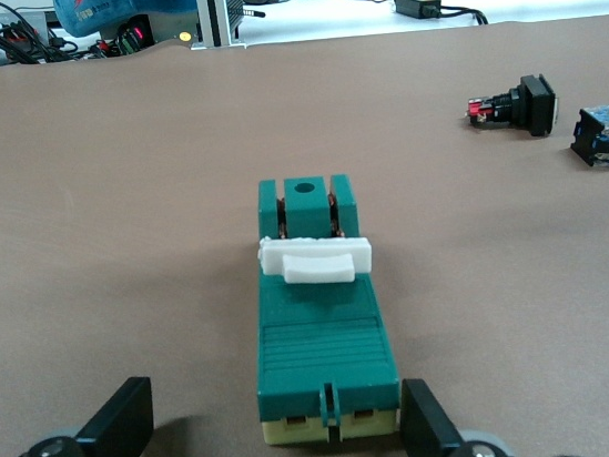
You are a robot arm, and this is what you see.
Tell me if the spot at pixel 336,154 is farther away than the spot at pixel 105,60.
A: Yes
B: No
B
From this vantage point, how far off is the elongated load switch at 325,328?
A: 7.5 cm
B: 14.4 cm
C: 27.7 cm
B
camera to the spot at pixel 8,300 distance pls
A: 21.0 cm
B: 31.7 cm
A
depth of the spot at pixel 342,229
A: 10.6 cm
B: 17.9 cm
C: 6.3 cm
B
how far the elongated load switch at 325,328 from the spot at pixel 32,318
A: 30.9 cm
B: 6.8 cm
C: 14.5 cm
C
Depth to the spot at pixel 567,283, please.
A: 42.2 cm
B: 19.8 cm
B
